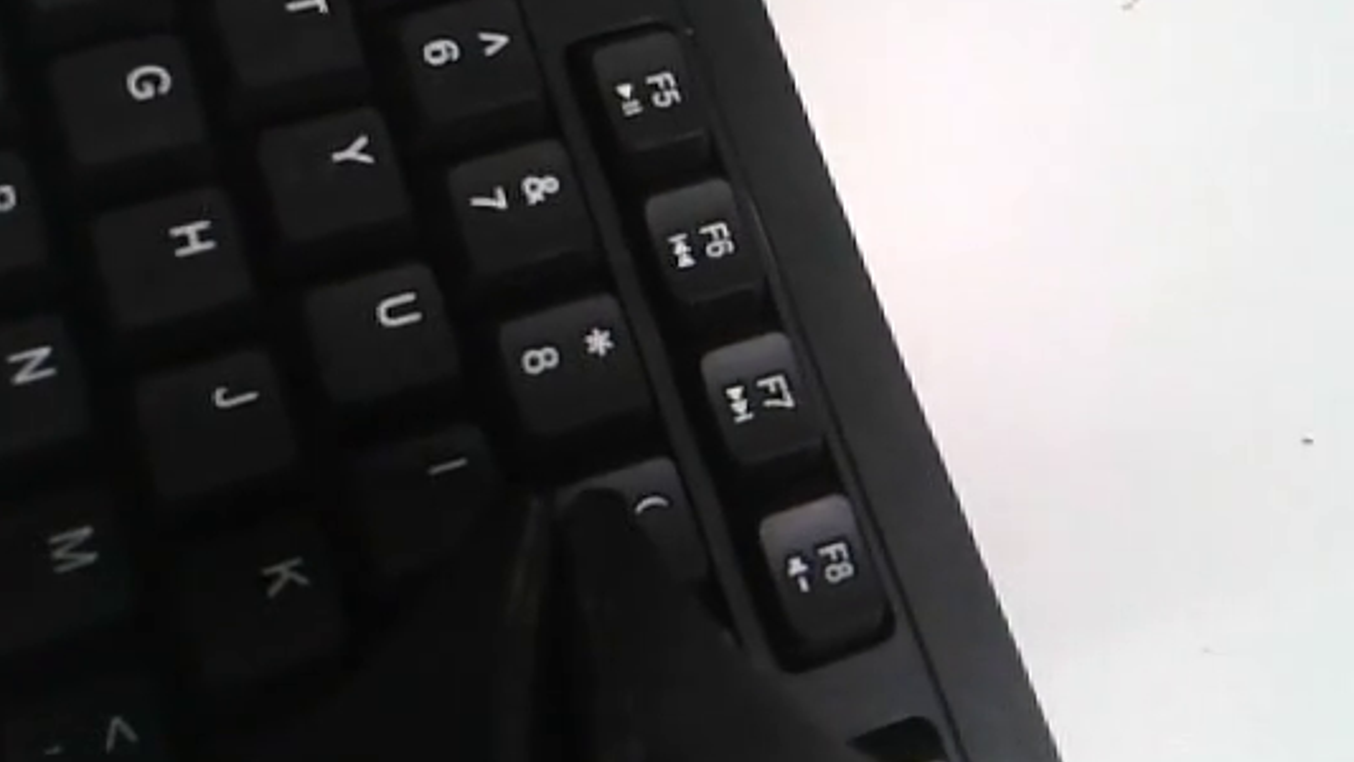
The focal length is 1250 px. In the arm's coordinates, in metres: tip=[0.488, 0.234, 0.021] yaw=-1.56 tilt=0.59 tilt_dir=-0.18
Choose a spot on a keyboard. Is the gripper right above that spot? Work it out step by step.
Keyboard: pixel (273, 156)
Where the gripper would land: (541, 644)
Gap right in the image: about -0.030 m
Gap up in the image: about 0.052 m
Image right, in the arm's axes = (cos(yaw), sin(yaw)) = (cos(-1.56), sin(-1.56)) = (0.011, -1.000)
Image up, in the arm's axes = (-sin(yaw), cos(yaw)) = (1.000, 0.011)
Move = gap right * image right + gap up * image up = -0.030 * (0.011, -1.000) + 0.052 * (1.000, 0.011) = (0.052, 0.031) m
New position = tip + move = (0.488, 0.234) + (0.052, 0.031) = (0.540, 0.265) m
Distance to move = sqrt(0.052^2 + 0.031^2) = 0.061 m
Lined up (within 0.02 m)? 0.061 >= 0.02, so no
